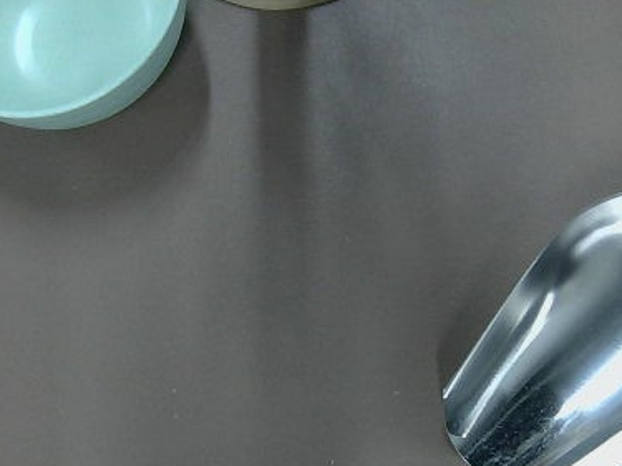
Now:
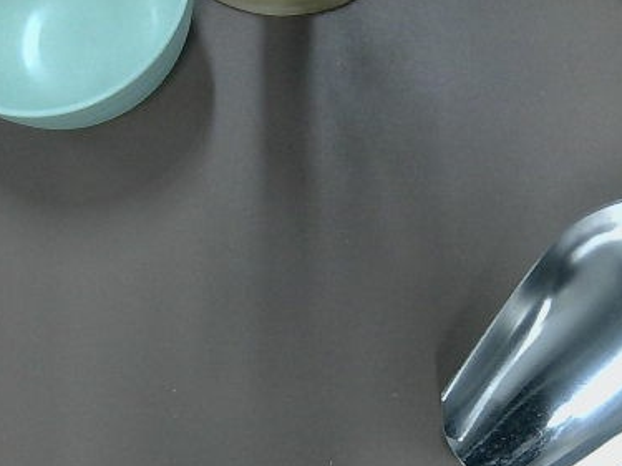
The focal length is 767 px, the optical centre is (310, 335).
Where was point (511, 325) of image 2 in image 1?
[513, 321]
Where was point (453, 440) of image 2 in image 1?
[456, 437]
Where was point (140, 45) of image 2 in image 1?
[134, 42]
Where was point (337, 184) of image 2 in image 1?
[335, 180]
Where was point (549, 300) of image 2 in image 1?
[552, 295]
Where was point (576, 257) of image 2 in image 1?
[578, 251]
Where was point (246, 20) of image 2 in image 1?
[241, 15]
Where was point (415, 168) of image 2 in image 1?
[414, 162]
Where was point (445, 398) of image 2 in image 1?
[447, 396]
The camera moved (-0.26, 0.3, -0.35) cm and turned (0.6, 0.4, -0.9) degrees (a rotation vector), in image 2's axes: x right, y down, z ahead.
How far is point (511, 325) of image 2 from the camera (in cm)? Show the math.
Same point in image 1: (513, 321)
Lens distortion: small
Without the rotation = (513, 321) rotated by (-0.6, -0.4, 0.9) degrees = (507, 332)
Disparity in y = 332 - 325 = 7 px, too small to triangulate
Depth by eye ~ 33.6 cm
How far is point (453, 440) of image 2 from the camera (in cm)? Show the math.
Same point in image 1: (456, 437)
Lens distortion: small
Without the rotation = (456, 437) rotated by (-0.6, -0.4, 0.9) degrees = (449, 447)
Disparity in y = 447 - 440 = 7 px, too small to triangulate
Depth by eye ~ 34.7 cm
